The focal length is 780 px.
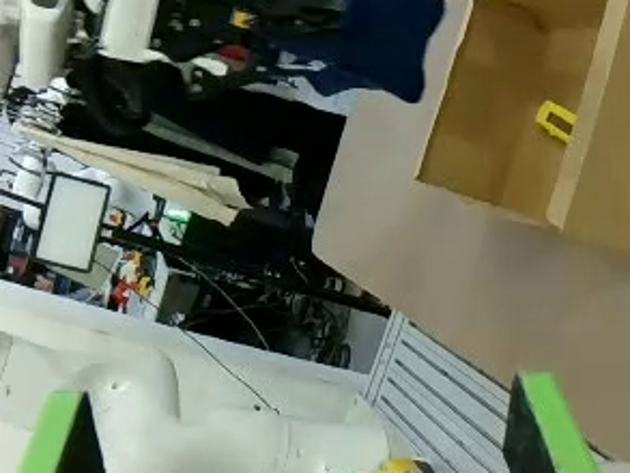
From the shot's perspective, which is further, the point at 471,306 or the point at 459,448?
the point at 459,448

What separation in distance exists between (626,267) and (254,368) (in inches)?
63.21

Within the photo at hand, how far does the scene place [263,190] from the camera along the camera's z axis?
2177 millimetres

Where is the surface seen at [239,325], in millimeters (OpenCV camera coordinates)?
(-317, 381, 3299)

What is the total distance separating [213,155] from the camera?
6.999 ft

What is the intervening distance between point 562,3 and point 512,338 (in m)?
0.286

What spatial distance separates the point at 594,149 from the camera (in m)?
0.481

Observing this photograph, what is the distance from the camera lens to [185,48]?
19.74 inches

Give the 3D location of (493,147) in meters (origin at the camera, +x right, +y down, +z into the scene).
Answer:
(0.168, -0.082, 0.717)

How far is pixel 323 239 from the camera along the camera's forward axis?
1.137 metres

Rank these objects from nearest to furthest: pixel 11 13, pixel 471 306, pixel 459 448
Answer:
pixel 11 13 < pixel 471 306 < pixel 459 448

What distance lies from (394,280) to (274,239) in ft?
6.575

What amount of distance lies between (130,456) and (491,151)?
0.561m

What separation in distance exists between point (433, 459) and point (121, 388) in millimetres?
401

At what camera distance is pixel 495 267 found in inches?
27.86

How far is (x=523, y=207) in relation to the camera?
2.254ft

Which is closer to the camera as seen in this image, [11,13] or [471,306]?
[11,13]

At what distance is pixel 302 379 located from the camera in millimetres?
2114

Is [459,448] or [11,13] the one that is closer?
[11,13]

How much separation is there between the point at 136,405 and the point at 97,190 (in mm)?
682

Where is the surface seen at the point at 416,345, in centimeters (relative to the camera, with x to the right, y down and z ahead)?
(14.1, 15.2, 108.0)

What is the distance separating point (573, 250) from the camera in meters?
0.606

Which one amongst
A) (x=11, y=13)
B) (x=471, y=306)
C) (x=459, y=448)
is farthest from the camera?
(x=459, y=448)
